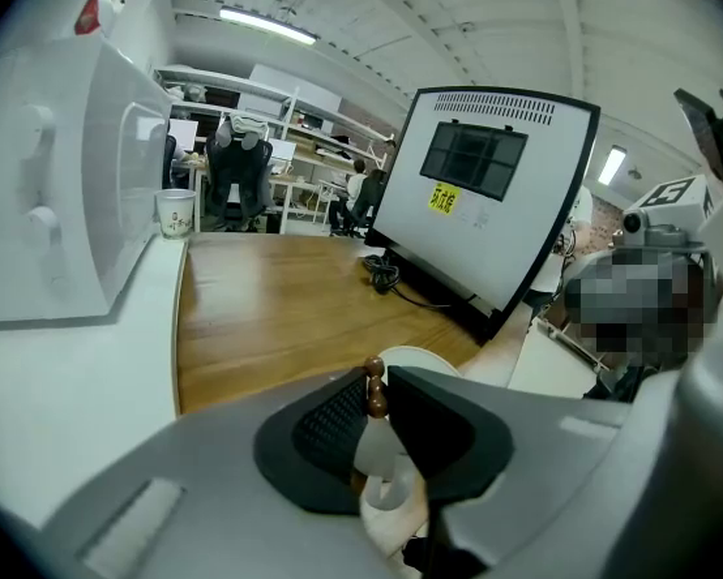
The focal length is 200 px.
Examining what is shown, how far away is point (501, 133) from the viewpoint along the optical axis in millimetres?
249

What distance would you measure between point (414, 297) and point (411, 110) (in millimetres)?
484

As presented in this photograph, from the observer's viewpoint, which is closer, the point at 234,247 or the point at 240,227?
the point at 234,247

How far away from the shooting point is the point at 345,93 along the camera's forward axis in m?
2.618

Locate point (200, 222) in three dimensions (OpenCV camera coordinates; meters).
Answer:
(-1.583, -0.631, 1.563)

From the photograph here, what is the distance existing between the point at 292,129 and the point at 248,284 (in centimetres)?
296.1

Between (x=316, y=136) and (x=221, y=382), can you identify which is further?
(x=316, y=136)

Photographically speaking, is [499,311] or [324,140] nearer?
[499,311]

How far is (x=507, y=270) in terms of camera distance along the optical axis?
0.965ft

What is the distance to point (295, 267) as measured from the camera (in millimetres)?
392

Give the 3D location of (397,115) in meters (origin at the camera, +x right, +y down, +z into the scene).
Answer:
(0.710, -3.559, 3.131)

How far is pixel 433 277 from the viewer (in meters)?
0.441

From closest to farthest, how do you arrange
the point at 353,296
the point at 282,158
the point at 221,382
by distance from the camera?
1. the point at 221,382
2. the point at 353,296
3. the point at 282,158

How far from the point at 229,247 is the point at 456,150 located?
0.522m

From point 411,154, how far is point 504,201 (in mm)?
256

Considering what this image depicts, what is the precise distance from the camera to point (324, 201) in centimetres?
307.4

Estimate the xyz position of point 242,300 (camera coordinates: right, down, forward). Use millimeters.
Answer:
(-176, 18, 268)

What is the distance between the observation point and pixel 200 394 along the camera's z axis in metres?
0.145

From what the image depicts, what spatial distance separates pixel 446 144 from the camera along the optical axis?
0.337m

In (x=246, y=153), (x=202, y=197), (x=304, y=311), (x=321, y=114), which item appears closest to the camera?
(x=304, y=311)

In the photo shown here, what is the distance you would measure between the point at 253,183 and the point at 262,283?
1.512 metres

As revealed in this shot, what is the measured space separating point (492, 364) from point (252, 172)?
178.9 centimetres

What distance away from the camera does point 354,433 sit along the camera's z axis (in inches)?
3.49
